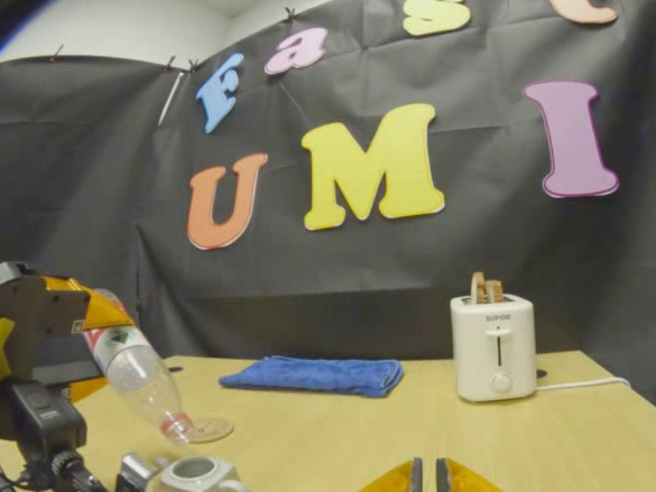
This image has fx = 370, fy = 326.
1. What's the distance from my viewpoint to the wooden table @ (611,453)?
~21 centimeters
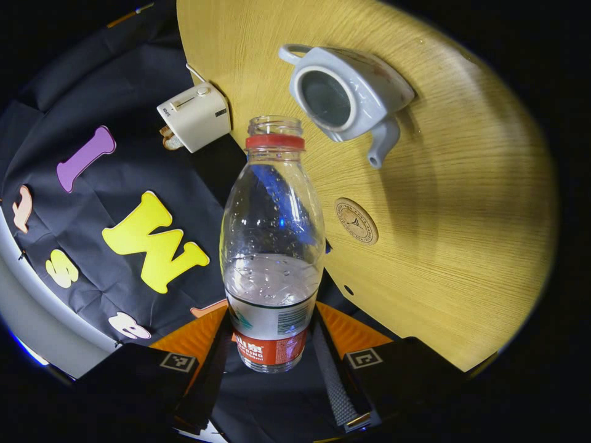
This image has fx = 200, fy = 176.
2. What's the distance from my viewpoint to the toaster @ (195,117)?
~33 centimeters
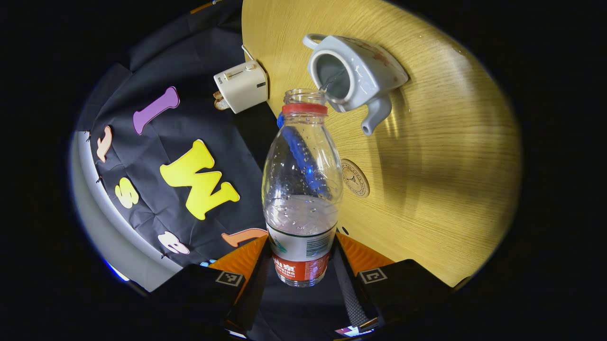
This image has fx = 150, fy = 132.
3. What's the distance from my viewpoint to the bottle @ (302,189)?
~9 centimeters
